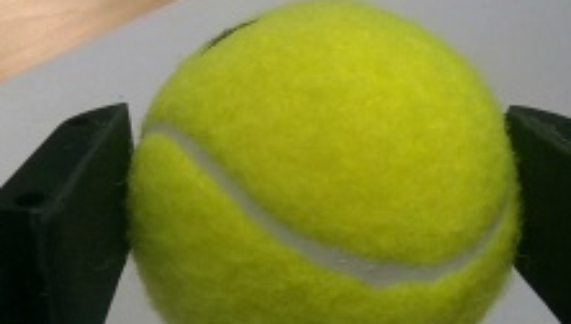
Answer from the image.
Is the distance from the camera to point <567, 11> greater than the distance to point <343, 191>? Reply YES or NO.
YES
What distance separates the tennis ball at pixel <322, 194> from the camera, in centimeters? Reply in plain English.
Estimated at 8.2 cm.
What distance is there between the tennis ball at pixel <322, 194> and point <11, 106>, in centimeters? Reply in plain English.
roughly 27.0 cm
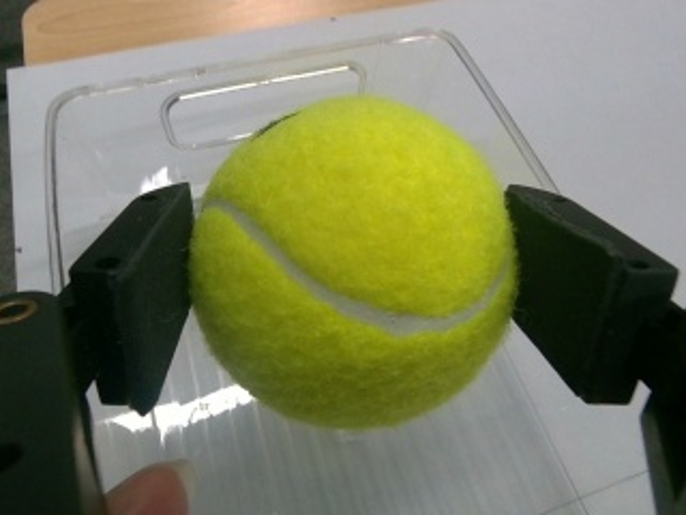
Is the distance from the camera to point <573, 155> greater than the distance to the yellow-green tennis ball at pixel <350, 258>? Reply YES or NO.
YES
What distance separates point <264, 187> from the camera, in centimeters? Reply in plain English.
Estimated at 8.9 cm.
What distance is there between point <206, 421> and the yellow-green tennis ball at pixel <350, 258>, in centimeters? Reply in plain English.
roughly 13.1 cm
